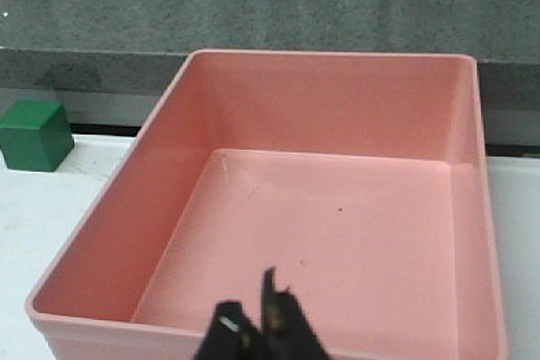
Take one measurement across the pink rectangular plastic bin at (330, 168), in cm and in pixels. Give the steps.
Actual size ≈ 23.5 cm
Edges: (87, 215), (496, 270)
Size in the image = √((496 − 87)² + (270 − 215)²) = 413 px
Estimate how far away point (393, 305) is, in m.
0.462
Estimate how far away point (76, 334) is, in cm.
34.6
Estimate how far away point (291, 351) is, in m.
0.093
